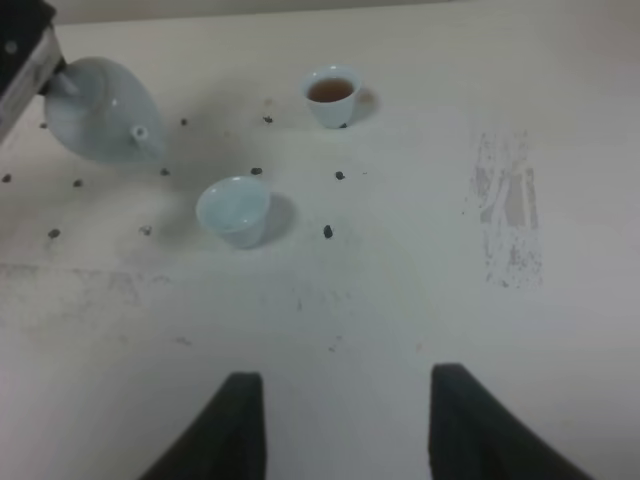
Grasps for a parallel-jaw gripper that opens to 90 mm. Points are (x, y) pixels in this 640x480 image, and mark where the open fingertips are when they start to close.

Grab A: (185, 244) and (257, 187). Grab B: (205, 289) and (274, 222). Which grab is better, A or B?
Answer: A

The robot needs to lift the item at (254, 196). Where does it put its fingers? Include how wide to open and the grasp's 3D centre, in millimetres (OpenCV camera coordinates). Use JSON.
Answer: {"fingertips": [[193, 242], [288, 208]], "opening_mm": 80, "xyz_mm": [-62, -15, 484]}

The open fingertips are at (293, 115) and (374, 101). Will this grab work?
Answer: Yes

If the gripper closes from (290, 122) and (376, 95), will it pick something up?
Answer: Yes

